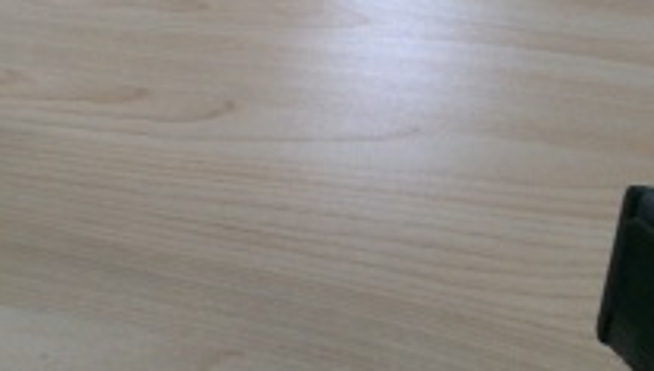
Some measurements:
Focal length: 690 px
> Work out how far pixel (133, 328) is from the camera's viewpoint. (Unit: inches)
7.2
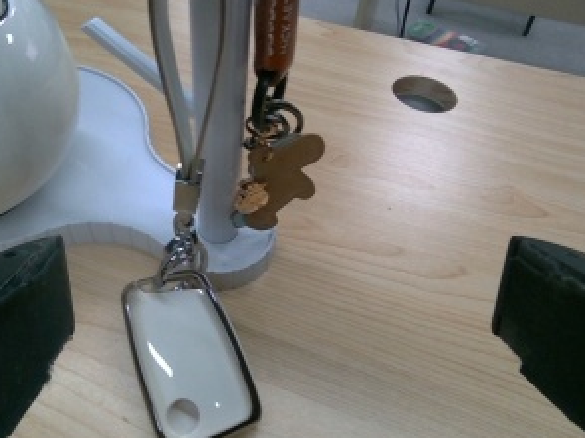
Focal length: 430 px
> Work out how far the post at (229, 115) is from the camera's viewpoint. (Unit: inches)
6.2
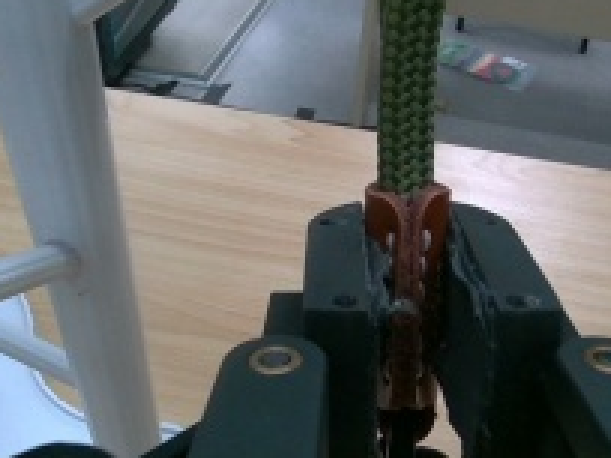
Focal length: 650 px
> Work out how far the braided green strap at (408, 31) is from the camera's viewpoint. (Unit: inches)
3.2
